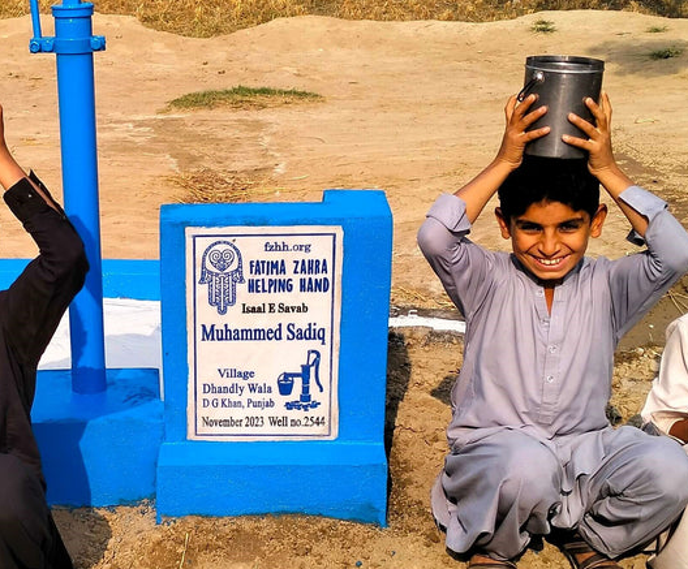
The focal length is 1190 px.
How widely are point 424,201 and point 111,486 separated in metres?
3.55

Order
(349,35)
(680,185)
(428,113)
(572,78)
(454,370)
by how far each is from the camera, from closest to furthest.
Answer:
(572,78) → (454,370) → (680,185) → (428,113) → (349,35)

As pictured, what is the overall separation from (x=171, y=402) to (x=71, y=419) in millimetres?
295

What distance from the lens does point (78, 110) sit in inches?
129

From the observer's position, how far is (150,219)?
6351mm

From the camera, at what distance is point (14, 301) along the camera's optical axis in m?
2.90

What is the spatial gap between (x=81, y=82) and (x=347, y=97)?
268 inches

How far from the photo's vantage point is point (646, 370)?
4.65 metres

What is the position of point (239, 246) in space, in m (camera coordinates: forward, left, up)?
(3.22, 0.29, 0.10)

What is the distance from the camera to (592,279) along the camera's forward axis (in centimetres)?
323

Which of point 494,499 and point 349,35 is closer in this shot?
point 494,499

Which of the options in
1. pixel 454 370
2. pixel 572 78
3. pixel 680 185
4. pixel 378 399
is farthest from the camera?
pixel 680 185

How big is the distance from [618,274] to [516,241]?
10.9 inches

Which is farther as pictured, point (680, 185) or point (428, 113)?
point (428, 113)

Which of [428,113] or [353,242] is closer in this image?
[353,242]

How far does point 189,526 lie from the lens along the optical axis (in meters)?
3.37

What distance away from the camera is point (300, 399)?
3.37 m

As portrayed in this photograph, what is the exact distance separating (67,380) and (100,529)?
0.47 m

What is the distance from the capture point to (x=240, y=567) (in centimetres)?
322

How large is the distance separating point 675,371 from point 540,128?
78 centimetres

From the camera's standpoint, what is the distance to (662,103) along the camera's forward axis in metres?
9.26

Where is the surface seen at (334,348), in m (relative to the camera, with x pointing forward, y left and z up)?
(3.34, 0.03, -0.18)

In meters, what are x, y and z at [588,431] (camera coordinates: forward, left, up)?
(3.32, -0.65, -0.40)
